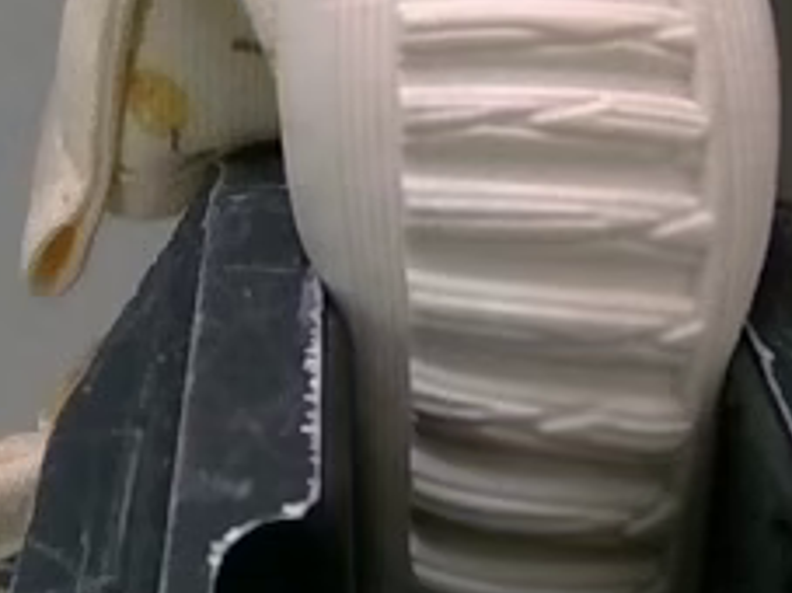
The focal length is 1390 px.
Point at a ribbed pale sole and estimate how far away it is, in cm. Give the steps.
Position in the image: (525, 68)
Opposite edges: (300, 227), (772, 174)
Apparent span = sqrt((772 - 300)**2 + (227 - 174)**2) = 475 px
True span ~ 2.3 cm
Distance from the camera = focal length * true span / apparent span = 1390 * 2.3 / 475 = 6.7 cm
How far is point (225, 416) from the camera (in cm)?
6.2
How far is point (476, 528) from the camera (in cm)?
6.9
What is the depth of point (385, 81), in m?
0.07
